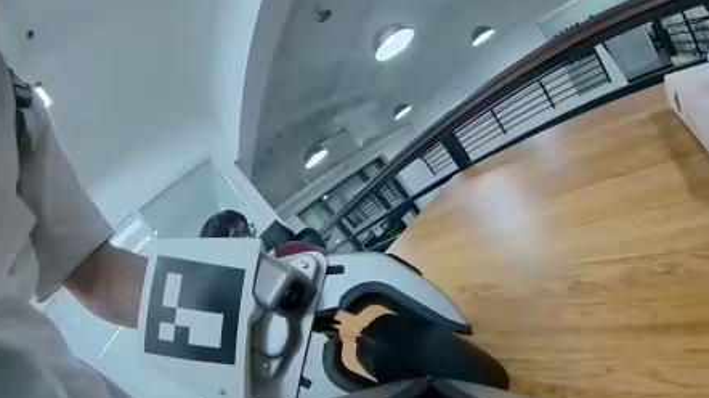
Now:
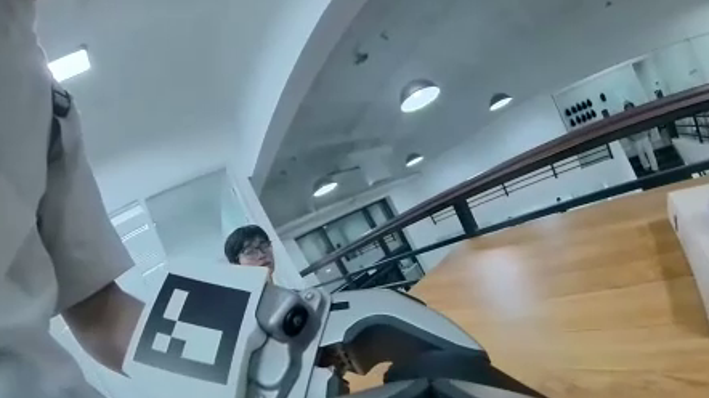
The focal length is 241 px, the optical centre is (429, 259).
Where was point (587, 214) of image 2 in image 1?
[582, 120]
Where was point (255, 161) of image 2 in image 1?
[237, 144]
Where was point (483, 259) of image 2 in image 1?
[478, 183]
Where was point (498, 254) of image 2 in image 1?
[492, 175]
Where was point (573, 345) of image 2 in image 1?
[577, 239]
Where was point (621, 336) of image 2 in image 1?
[632, 220]
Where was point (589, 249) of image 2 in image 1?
[587, 149]
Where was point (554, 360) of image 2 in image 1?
[556, 258]
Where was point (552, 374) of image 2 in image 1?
[555, 273]
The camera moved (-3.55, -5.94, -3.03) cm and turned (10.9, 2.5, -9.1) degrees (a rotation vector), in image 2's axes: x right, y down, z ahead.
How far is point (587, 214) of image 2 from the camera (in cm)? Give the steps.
Same point in image 1: (582, 120)
Lens distortion: too large to triangulate
Depth by eye ≈ 61.5 cm
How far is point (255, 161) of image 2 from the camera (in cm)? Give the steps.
Same point in image 1: (237, 144)
Lens distortion: too large to triangulate
Depth by eye ≈ 196.8 cm
